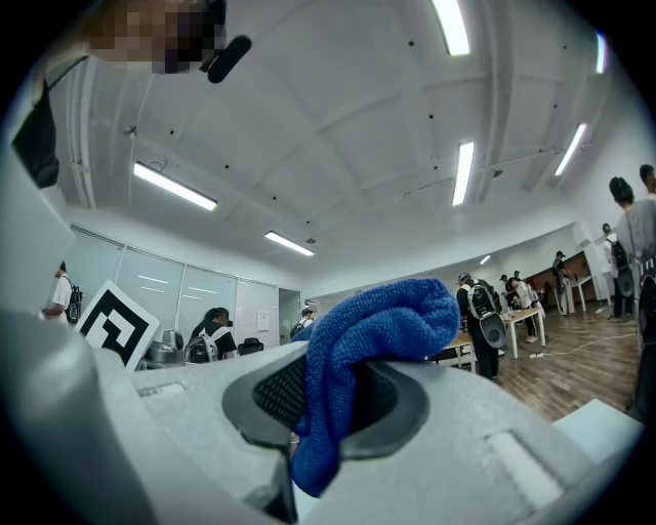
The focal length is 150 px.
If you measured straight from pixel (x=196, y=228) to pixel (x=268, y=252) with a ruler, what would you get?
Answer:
1.76m
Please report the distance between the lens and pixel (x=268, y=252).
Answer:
3.79m
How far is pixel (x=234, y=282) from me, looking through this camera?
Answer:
2.93m
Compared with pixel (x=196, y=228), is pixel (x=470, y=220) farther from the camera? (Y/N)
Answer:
Y
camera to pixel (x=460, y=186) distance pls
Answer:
1.63m
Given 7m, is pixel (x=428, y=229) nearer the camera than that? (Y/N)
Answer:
Y
